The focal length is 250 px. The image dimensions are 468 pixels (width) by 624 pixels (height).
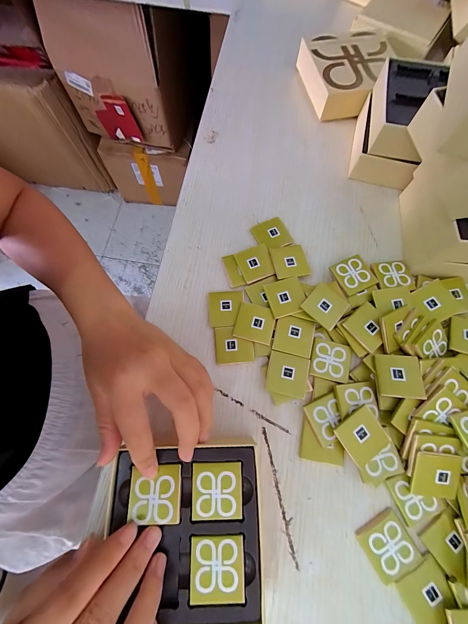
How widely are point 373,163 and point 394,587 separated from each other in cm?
38.5

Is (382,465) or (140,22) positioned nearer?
(382,465)

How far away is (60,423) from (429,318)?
16.56 inches

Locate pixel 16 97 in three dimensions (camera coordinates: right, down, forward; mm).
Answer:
(-663, -653, 775)

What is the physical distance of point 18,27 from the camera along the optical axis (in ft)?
2.669

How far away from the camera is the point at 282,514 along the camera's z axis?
20.6 cm

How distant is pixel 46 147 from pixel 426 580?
1.385 m

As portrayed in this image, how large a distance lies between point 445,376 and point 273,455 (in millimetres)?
161

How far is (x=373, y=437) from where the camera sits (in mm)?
210

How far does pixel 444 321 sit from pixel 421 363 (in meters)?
0.052

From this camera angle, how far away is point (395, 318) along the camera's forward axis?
0.754 ft

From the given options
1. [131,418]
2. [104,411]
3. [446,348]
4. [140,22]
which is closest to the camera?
[131,418]

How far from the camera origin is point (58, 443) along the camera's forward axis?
30.5cm

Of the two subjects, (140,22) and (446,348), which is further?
(140,22)

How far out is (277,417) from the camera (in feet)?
0.747

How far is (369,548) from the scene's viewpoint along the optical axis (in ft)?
0.646

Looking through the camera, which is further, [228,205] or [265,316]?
[228,205]

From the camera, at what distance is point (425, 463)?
0.202 meters

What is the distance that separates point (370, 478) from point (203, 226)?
0.936 ft

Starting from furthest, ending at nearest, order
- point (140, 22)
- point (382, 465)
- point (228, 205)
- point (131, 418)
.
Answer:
point (140, 22) → point (228, 205) → point (382, 465) → point (131, 418)

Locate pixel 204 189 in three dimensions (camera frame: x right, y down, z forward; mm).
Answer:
(-35, -146, 304)

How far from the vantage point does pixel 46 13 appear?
611 millimetres

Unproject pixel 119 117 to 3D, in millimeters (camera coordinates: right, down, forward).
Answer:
(-370, -631, 823)
